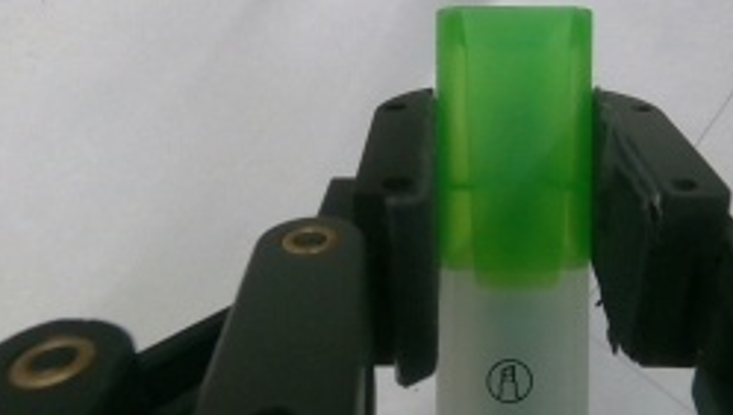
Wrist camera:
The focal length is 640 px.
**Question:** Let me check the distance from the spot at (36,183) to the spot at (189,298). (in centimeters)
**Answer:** 6.4 cm

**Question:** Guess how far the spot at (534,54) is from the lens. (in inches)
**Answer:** 3.4 in

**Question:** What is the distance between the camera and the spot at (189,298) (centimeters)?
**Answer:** 20.0 cm

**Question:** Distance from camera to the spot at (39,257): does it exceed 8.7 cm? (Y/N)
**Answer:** Y

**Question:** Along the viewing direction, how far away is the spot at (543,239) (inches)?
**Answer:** 3.5 in

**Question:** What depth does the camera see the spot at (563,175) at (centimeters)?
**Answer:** 8.9 cm

